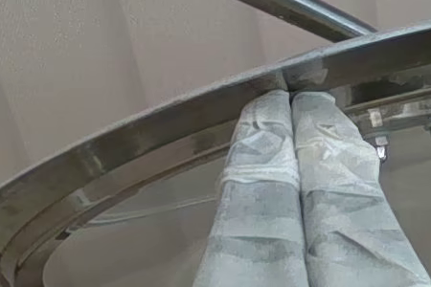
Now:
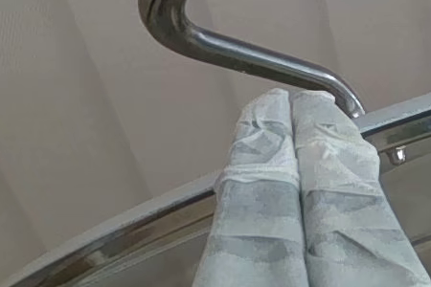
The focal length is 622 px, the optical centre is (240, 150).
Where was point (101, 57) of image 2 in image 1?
[139, 43]
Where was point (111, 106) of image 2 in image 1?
[143, 96]
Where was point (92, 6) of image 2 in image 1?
out of view
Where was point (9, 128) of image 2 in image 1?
[37, 103]
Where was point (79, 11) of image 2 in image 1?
out of view
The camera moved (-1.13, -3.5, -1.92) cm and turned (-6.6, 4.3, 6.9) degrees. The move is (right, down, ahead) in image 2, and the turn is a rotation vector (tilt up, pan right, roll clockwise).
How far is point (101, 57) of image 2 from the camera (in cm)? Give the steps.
Match in image 1: (139, 43)
Lens distortion: small
Without the rotation = (139, 43) rotated by (6.6, -4.3, -6.9) degrees = (70, -18)
Shift in y = -18 - 57 = -75 px
Pixels from centre = -18 - 150 = -168 px
Depth = (focal length · move down - pixels from centre · move ahead) / shift = (622 · (-3.5) - (-168) · (-1.92)) / (-75) = (-2177 - 322.56) / (-75) = -2499.56 / (-75) = 33.3 cm
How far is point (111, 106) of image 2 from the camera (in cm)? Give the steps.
Match in image 1: (143, 96)
Lens distortion: small
Without the rotation = (143, 96) rotated by (6.6, -4.3, -6.9) degrees = (82, 37)
Shift in y = 37 - 106 = -69 px
Pixels from centre = 37 - 150 = -113 px
Depth = (focal length · move down - pixels from centre · move ahead) / shift = (622 · (-3.5) - (-113) · (-1.92)) / (-69) = (-2177 - 216.96) / (-69) = -2393.96 / (-69) = 34.7 cm
